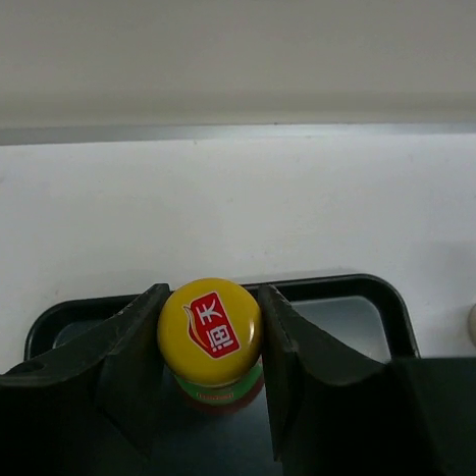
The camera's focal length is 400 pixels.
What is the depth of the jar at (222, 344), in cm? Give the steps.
Real span ≈ 3.0 cm
Edge pixels: (159, 346), (260, 344)
Apparent span = √((260 − 159)² + (346 − 344)²) = 101 px
Distance from the camera = focal length × real span ÷ apparent span = 400 × 3.0 ÷ 101 = 11.9 cm
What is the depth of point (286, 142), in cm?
45.9
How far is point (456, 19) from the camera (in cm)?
35.6
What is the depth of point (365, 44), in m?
0.379
